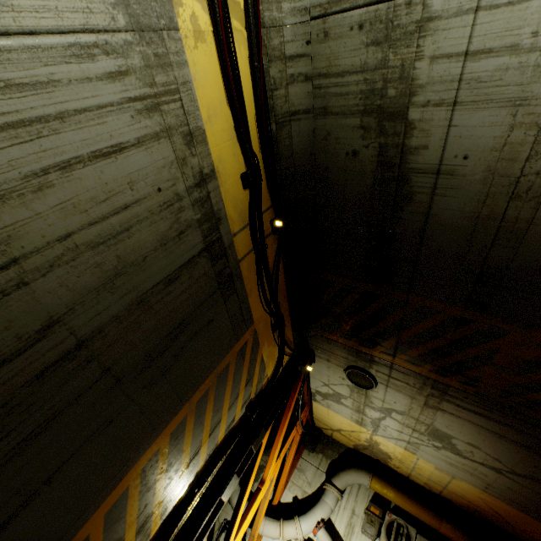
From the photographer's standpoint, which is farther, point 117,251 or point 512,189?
point 512,189

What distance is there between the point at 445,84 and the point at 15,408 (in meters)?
5.08

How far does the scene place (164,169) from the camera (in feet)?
8.64

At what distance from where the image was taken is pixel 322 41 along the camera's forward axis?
3.38 meters

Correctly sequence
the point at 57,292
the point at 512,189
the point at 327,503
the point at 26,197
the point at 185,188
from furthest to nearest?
1. the point at 327,503
2. the point at 512,189
3. the point at 185,188
4. the point at 57,292
5. the point at 26,197

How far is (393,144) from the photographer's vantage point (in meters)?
3.60

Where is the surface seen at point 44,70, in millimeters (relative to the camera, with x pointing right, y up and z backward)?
(-1470, 1300, -1759)

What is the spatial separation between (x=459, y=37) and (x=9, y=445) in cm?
546

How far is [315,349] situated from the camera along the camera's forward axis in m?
7.48

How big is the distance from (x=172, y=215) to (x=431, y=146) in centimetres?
325

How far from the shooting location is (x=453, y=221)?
3.74 m

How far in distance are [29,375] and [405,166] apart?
4605mm

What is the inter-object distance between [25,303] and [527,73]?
4845 millimetres

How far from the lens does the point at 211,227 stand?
3.35 metres

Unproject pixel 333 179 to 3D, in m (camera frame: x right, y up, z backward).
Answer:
(1.01, 1.46, -4.34)

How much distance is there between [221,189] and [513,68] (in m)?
3.22

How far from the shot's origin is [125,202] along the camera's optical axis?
2.40 m

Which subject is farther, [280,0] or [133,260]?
[280,0]

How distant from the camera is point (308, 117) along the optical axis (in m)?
3.98

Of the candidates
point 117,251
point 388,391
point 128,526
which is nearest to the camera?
point 117,251

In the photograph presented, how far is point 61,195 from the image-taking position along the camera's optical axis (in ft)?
6.55

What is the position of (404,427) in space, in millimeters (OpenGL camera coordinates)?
(3614, -4230, -7297)

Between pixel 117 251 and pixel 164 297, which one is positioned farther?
pixel 164 297
